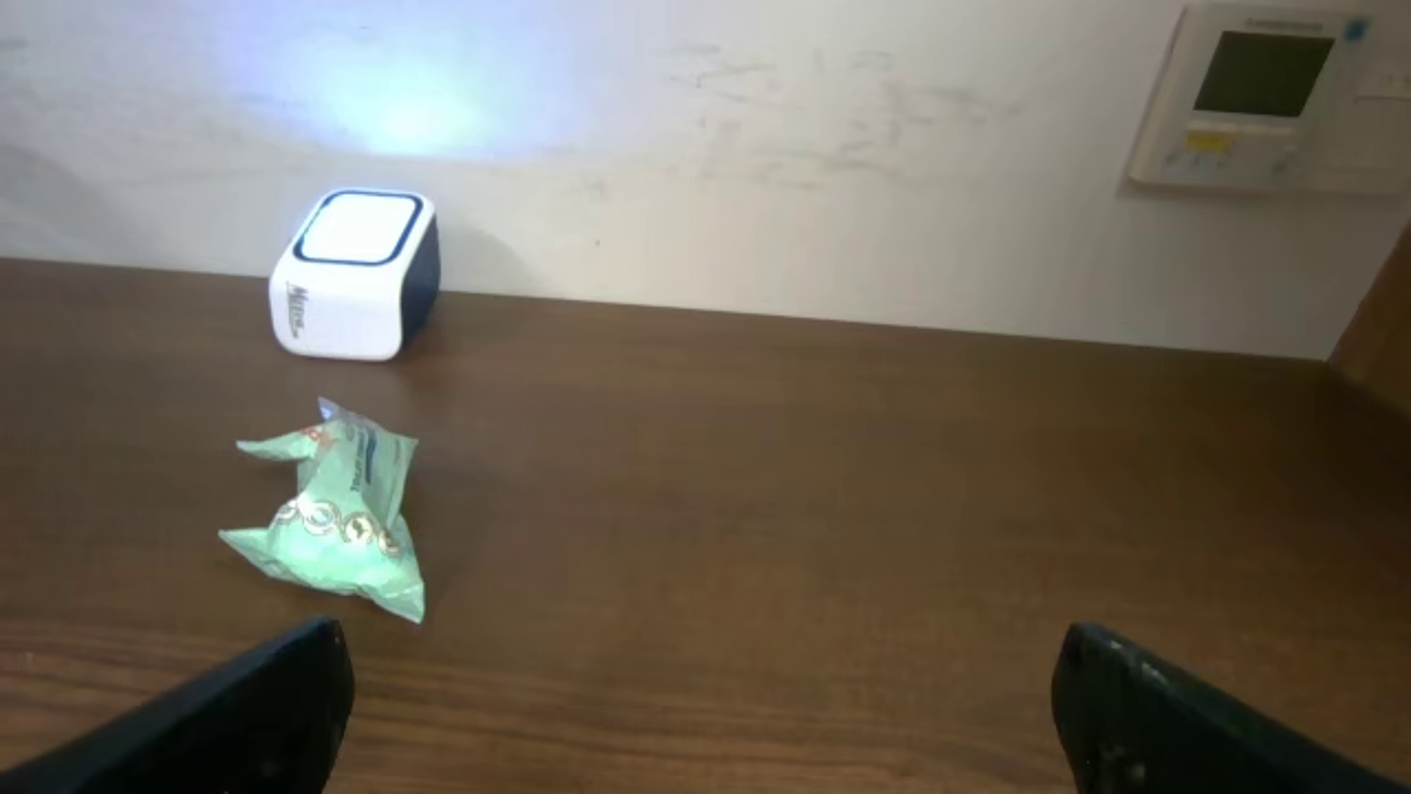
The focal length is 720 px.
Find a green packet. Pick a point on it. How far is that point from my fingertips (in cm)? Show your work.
Where the fingertips would meet: pixel (697, 657), depth ~ 9.5 cm
Green packet: pixel (331, 548), depth ~ 29.7 cm
Forward = object depth - fingertip depth = 29.7 - 9.5 = 20.2 cm
Right of the fingertips ~ -15.3 cm
Down from the fingertips ~ 2.9 cm
Total distance = sqrt(forward**2 + right**2 + down**2) = sqrt(20.2**2 + (-15.3)**2 + 2.9**2) = 25.5 cm
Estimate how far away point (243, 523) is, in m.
0.353
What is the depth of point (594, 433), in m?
0.446
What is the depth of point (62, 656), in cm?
28.1
